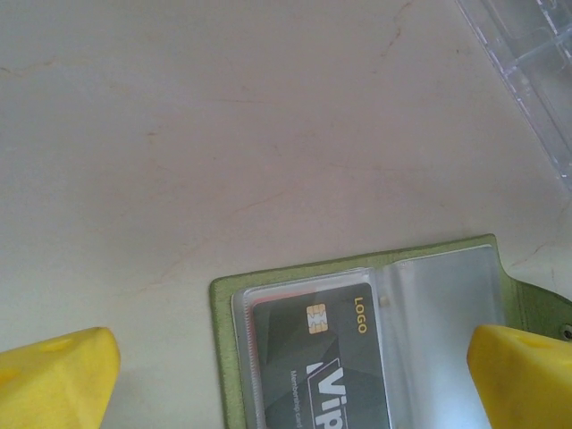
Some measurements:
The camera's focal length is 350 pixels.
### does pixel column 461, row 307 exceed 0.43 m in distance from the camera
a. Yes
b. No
b

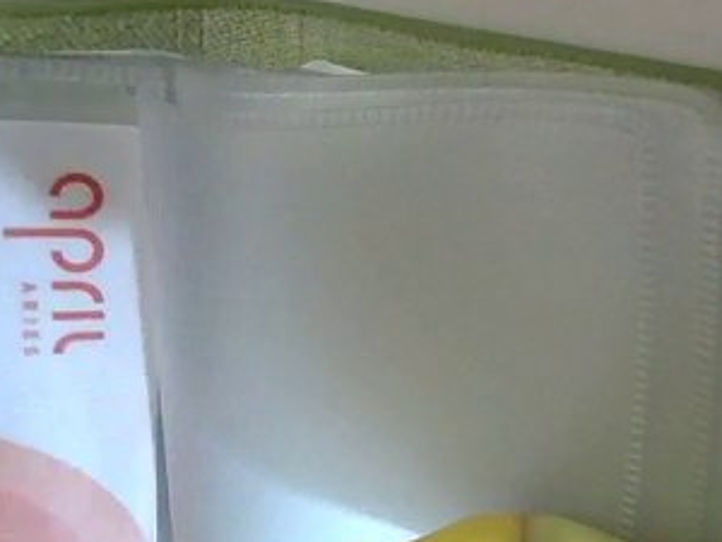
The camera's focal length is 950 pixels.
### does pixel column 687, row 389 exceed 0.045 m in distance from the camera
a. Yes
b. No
a

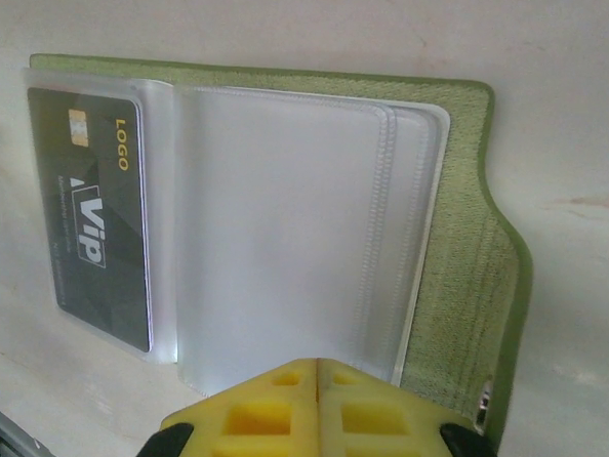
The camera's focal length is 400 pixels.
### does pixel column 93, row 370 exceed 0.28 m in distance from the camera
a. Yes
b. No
b

